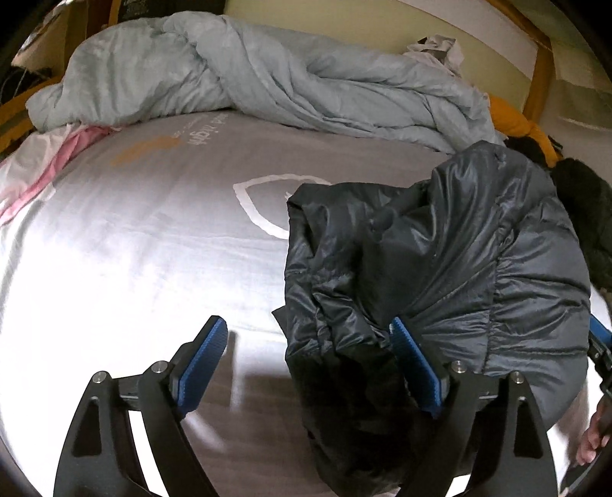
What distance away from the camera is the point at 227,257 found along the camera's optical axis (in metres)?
0.18

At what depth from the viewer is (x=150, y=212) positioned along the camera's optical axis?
19.8cm

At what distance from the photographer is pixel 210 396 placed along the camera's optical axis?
4.07 inches

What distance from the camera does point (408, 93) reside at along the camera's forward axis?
0.45 metres

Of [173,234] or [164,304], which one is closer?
[164,304]

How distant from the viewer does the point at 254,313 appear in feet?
0.49

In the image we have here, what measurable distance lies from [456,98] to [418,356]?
0.67 metres

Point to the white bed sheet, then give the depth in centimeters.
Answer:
(133, 248), 16.2 centimeters

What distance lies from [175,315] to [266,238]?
0.10m

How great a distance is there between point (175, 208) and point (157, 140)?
0.25 metres

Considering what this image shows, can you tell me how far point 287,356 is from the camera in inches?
4.91

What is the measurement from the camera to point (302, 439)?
95 mm

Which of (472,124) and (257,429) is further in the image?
(472,124)

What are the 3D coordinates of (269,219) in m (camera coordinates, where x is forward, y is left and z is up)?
(0.226, 0.034, 0.034)

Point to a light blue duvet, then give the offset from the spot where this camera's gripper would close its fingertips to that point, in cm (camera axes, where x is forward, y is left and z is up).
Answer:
[267,77], offset (22.5, 7.1, 37.8)

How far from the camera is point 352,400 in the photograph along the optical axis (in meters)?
0.10

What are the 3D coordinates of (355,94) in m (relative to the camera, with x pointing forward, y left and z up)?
(0.432, -0.115, 0.362)

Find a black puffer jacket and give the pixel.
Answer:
[440, 275]

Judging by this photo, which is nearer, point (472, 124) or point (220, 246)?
point (220, 246)

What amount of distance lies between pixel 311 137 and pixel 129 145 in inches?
14.13
